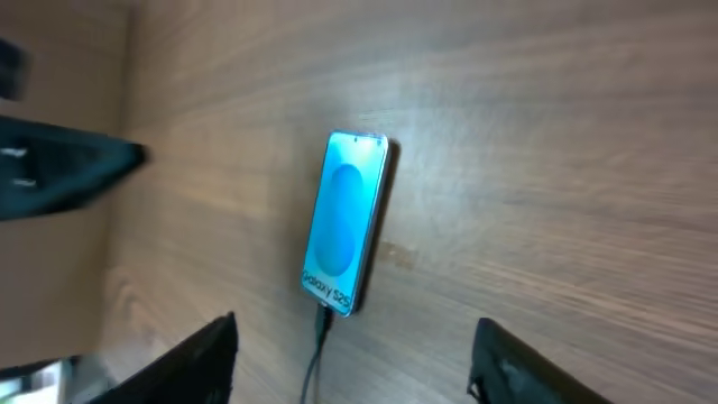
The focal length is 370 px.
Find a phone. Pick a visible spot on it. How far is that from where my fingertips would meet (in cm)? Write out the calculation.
Where the fingertips would meet: pixel (354, 334), depth ≈ 9.5 cm
Phone: pixel (352, 180), depth ≈ 29.2 cm
Forward = object depth − fingertip depth = 29.2 − 9.5 = 19.7 cm
Right of the fingertips ≈ -0.2 cm
Down from the fingertips ≈ -5.2 cm
Straight-line distance = √(forward² + right² + down²) = √(19.7² + (-0.2)² + (-5.2)²) = 20.4 cm
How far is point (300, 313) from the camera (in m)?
0.34
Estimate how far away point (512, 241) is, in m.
0.21
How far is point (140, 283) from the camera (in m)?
0.64
